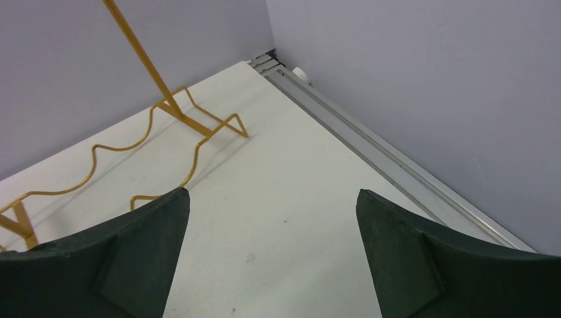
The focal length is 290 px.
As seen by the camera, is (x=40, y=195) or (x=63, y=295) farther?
(x=40, y=195)

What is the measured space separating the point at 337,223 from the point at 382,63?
0.687 feet

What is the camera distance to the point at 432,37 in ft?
0.932

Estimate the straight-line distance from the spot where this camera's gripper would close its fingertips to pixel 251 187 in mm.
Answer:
230

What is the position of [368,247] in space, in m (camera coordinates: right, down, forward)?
(0.041, 0.041, 0.131)

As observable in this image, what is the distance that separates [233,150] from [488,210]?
0.331 metres

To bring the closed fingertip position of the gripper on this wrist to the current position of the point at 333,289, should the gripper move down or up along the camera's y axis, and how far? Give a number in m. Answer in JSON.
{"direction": "down", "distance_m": 0.108}

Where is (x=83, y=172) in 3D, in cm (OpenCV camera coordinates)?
(-31.6, 2.3, 46.1)

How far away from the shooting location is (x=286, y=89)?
0.522 metres

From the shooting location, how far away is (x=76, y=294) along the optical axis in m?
0.065

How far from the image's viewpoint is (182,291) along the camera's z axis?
0.301 m

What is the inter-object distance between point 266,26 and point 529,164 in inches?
19.63

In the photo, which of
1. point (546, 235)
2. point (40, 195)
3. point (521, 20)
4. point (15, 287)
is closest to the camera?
point (15, 287)

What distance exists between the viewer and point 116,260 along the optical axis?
81 millimetres

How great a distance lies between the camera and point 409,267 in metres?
0.091

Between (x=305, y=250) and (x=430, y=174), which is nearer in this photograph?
(x=305, y=250)

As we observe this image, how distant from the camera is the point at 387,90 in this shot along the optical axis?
1.245 ft

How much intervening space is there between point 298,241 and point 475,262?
26.2 cm

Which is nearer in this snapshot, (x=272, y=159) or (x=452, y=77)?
(x=452, y=77)

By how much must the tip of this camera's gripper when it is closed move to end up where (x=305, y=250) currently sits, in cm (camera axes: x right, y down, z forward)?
(3.2, 7.9, 15.5)

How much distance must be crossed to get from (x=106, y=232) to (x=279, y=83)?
1.588ft

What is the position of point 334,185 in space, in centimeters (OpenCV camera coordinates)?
(6.9, 3.3, 35.3)

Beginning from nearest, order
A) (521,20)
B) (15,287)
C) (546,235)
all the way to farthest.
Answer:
(15,287)
(521,20)
(546,235)

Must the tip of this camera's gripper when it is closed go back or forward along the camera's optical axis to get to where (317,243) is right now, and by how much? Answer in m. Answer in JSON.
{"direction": "forward", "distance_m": 0.158}

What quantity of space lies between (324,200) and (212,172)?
16.5 centimetres

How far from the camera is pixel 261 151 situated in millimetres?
414

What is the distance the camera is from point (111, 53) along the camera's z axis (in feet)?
1.558
